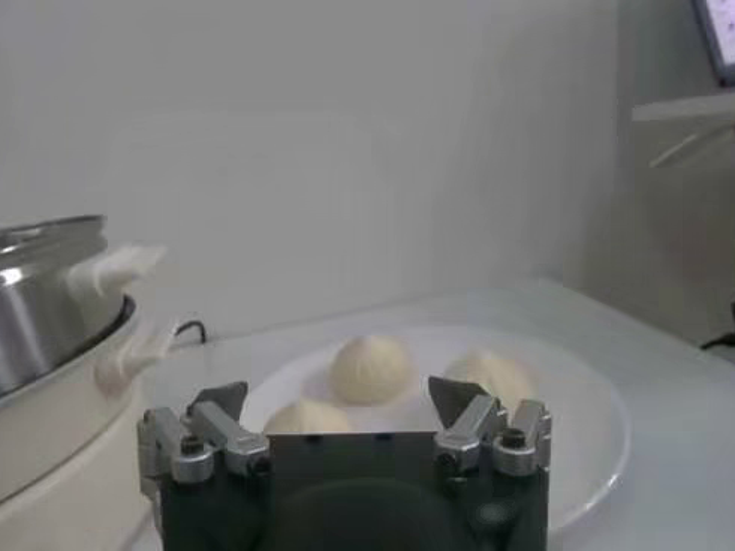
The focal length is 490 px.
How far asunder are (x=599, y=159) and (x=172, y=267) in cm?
63.8

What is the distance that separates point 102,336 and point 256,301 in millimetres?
389

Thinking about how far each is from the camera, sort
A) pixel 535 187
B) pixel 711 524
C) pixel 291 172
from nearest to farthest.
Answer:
pixel 711 524 → pixel 291 172 → pixel 535 187

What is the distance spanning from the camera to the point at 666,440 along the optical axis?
383 mm

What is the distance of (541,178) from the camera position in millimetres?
751

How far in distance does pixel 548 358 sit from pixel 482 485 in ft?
1.271

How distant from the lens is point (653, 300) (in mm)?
844

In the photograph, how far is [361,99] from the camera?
66.5cm

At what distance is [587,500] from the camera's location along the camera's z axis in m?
0.312

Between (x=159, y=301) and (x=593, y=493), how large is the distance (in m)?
0.560

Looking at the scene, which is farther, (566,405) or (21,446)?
(566,405)

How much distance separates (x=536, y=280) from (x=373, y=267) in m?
0.254

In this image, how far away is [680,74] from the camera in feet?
2.470

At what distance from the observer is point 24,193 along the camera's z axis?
592 millimetres

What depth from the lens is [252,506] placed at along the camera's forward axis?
0.430ft

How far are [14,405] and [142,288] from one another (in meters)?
0.424

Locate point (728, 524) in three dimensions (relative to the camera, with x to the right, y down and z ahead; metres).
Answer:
(0.212, 0.147, 0.305)

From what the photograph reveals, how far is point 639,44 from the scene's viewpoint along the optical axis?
0.731 meters

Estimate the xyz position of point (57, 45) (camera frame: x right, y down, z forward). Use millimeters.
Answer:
(-372, -276, 562)

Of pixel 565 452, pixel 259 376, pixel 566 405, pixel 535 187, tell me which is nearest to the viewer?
pixel 565 452

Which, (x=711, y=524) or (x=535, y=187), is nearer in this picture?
(x=711, y=524)

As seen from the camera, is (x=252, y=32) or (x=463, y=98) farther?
(x=463, y=98)

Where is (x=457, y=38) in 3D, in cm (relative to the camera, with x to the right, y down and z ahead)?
(11.8, -31.7, 67.4)
